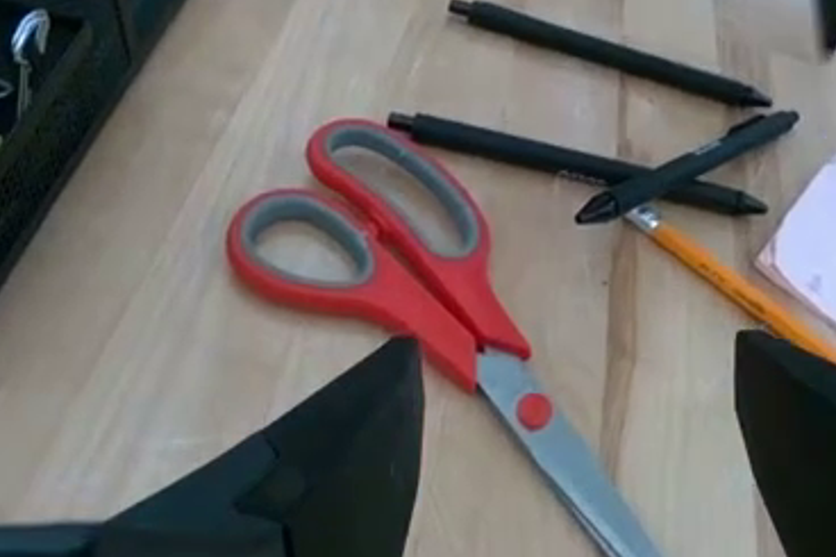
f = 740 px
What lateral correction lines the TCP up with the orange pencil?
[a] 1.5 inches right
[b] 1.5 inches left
a
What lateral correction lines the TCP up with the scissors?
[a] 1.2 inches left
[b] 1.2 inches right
a
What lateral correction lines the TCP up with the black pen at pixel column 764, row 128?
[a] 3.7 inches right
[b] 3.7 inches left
a
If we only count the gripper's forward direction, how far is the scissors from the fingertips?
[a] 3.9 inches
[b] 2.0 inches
a
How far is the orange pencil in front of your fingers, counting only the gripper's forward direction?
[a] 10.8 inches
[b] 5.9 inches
b
